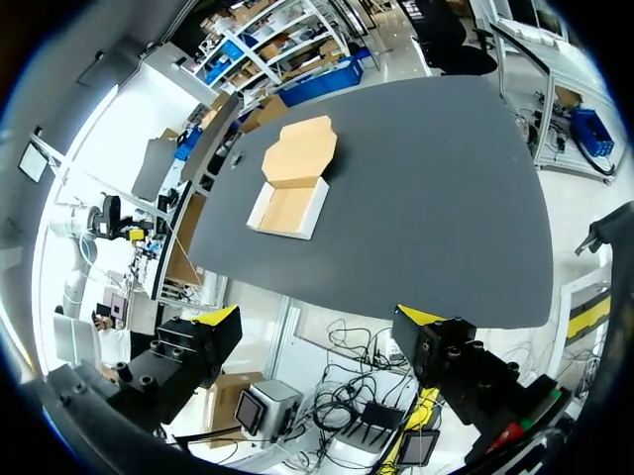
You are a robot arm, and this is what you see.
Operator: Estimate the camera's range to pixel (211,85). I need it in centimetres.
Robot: Close to 254.7cm.
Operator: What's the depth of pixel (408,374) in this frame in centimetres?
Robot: The camera is 75.5cm from pixel (408,374).
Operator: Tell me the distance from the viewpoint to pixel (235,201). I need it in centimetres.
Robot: Somewhere near 72.3cm.
